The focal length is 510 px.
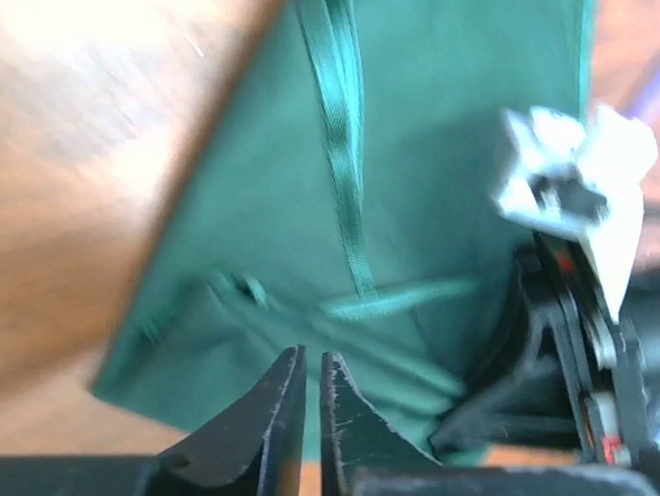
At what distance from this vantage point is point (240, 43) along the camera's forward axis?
0.169m

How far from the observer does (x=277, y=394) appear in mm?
103

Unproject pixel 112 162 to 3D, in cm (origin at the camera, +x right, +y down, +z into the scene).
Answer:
(-6.5, -2.5, 15.4)

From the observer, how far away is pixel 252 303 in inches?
7.71

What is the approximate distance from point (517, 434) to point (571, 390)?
0.179ft

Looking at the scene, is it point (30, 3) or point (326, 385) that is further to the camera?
point (30, 3)

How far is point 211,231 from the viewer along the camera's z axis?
0.589ft

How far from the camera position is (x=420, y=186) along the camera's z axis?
0.236 metres

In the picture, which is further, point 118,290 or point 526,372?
point 526,372

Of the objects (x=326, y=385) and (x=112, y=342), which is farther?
(x=112, y=342)

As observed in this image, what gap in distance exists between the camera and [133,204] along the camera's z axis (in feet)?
0.527

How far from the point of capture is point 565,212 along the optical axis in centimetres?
17.5

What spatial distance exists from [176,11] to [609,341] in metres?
0.186

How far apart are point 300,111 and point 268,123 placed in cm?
1.4

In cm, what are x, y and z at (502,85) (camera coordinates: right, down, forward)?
(8.5, -8.0, 25.2)

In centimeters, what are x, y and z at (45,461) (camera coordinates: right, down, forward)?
(-1.9, 1.4, 3.3)

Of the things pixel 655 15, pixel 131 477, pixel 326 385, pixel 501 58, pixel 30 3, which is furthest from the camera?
pixel 655 15

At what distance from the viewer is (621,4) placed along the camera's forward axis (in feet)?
0.980

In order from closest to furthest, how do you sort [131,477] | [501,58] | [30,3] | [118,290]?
[131,477] → [30,3] → [118,290] → [501,58]

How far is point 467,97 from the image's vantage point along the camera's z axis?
0.786 feet

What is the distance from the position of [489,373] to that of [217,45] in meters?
0.190

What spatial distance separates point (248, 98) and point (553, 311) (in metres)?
0.141

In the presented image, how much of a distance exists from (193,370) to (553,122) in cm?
16.3
